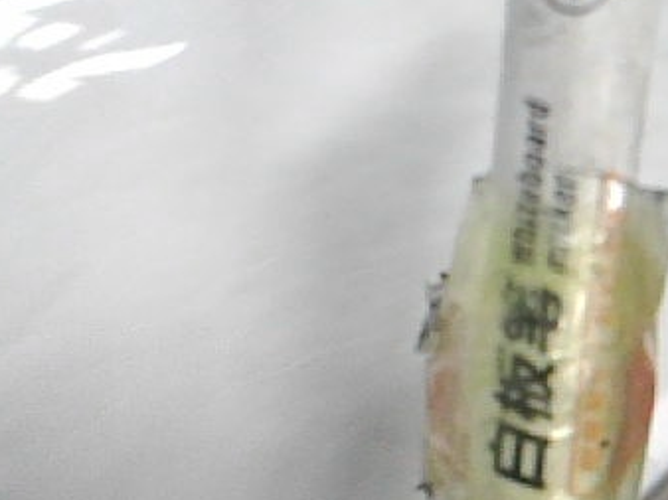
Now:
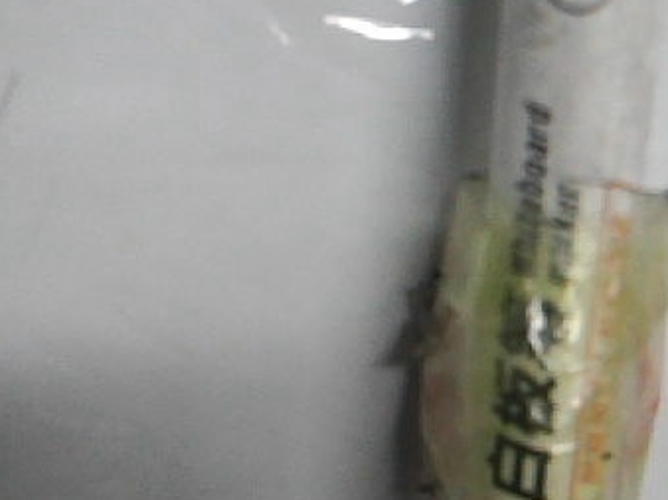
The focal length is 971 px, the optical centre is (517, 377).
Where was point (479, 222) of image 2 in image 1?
moved
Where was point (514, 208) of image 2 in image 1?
moved
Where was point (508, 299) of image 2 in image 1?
moved
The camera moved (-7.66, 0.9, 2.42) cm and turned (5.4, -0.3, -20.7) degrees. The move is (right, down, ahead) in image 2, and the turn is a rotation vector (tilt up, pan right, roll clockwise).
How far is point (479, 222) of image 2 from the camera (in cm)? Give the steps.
Same point in image 1: it moved, so can't triangulate
Depth by eye ≈ 9.1 cm
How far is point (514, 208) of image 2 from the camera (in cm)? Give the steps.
Same point in image 1: it moved, so can't triangulate
Depth by eye ≈ 8.8 cm
